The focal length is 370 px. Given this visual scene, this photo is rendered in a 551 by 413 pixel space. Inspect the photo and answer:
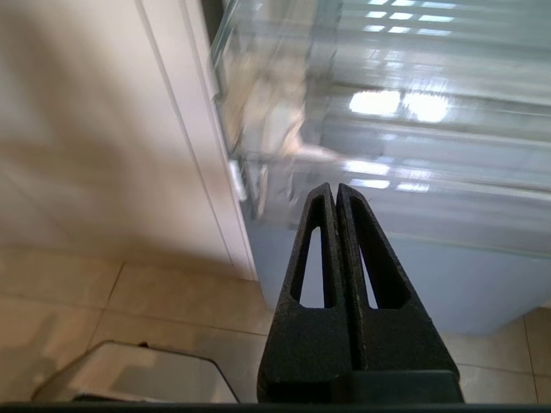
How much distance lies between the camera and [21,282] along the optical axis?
3.780 ft

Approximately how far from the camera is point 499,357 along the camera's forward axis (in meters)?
0.94

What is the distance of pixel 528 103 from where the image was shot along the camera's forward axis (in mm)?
388

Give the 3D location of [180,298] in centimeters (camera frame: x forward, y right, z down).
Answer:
(110.8, -27.7, 27.1)

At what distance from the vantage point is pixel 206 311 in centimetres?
108.3

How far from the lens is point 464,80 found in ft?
1.26

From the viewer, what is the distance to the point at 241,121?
51.4 centimetres

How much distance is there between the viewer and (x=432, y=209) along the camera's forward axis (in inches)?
19.68

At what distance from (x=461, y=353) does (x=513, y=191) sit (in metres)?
0.69

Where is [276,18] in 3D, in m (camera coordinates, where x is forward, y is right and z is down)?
(0.393, 0.001, -0.201)

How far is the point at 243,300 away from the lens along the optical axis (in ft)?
3.57

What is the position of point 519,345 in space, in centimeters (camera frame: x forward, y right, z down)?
(95.4, 66.8, 38.2)

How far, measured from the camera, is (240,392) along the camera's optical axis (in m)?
0.96

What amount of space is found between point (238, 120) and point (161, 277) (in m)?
0.77
